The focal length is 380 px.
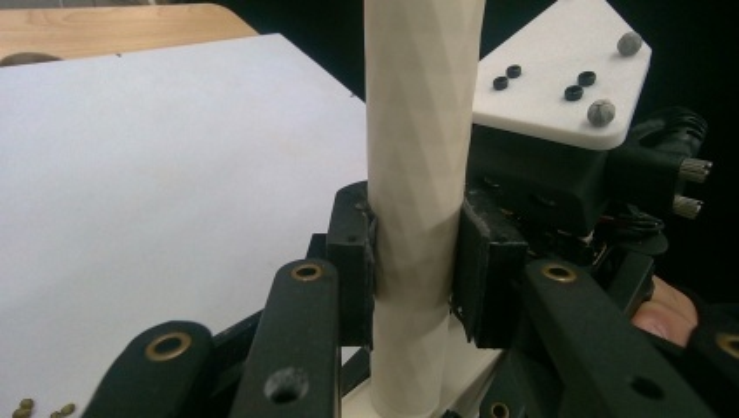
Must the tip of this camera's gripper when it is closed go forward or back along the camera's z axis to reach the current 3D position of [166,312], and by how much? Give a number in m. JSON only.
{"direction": "forward", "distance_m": 0.091}

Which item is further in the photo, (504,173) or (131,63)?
(131,63)

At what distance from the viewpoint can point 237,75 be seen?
38.3 centimetres

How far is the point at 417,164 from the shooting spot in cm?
7.5

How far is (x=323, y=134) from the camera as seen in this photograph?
377 mm

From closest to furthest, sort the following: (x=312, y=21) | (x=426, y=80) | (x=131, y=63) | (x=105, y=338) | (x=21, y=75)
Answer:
(x=426, y=80)
(x=105, y=338)
(x=21, y=75)
(x=131, y=63)
(x=312, y=21)

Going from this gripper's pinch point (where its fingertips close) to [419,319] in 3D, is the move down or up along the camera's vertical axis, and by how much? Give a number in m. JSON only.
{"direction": "down", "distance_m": 0.021}

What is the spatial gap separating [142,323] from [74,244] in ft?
0.199

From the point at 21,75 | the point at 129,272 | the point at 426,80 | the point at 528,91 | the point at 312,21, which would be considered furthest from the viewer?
the point at 312,21

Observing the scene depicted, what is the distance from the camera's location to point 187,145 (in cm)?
29.0

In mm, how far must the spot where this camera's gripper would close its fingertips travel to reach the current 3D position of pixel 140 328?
161

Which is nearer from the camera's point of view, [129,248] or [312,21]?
[129,248]

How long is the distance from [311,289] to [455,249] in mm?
39

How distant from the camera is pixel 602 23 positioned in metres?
0.115

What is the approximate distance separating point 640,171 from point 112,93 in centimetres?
34.4

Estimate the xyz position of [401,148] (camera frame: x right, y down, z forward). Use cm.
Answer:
(0.7, -1.2, 7.5)

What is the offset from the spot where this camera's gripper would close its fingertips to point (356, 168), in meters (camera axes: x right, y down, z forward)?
(-0.022, -0.045, 0.252)

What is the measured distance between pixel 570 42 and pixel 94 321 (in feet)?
0.776

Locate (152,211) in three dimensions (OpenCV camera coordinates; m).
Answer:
(-0.138, 0.002, 0.240)

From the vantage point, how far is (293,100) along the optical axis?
39.6cm

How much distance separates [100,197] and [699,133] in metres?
0.286

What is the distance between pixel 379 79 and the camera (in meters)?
0.072

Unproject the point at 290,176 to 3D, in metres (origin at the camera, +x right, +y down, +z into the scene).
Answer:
(-0.065, -0.026, 0.315)

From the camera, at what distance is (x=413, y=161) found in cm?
7.5

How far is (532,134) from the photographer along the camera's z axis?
0.320 feet

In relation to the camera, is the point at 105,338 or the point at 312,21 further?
the point at 312,21

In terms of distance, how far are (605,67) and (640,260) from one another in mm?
59
